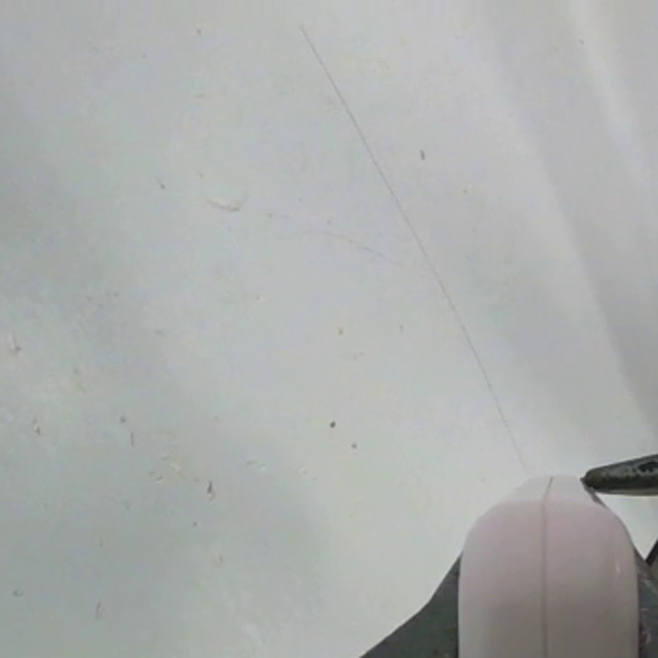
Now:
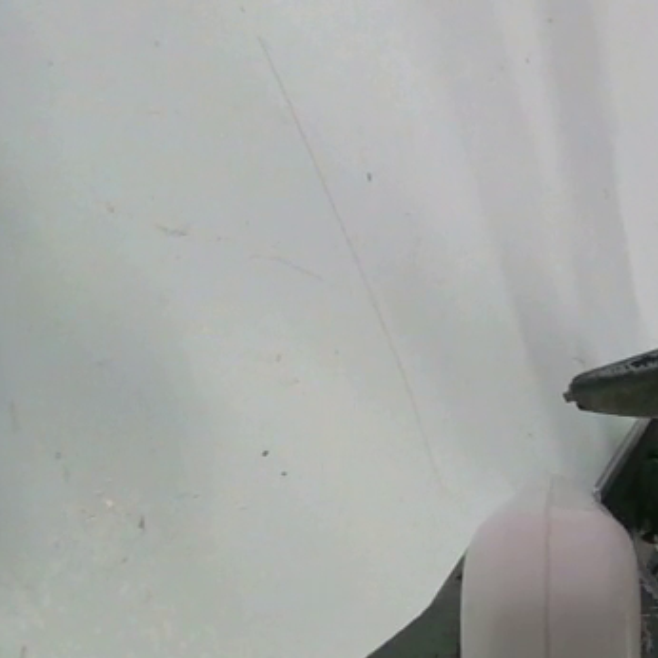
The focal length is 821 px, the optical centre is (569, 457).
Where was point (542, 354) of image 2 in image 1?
[626, 331]
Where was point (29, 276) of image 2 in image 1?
[86, 248]
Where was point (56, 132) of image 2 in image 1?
[105, 114]
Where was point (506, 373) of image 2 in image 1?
[587, 352]
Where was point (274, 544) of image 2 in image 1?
[349, 516]
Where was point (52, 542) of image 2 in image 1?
[121, 503]
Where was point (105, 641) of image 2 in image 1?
[180, 603]
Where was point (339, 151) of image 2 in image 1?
[389, 130]
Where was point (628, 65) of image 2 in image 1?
out of view
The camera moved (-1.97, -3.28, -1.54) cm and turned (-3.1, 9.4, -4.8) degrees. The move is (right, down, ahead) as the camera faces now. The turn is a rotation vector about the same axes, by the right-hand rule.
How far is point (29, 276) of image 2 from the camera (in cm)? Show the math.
Match in image 1: (86, 248)
Lens distortion: too large to triangulate
Estimated depth: about 20.3 cm
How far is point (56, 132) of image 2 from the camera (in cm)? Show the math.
Match in image 1: (105, 114)
Lens distortion: too large to triangulate
Estimated depth: about 20.6 cm
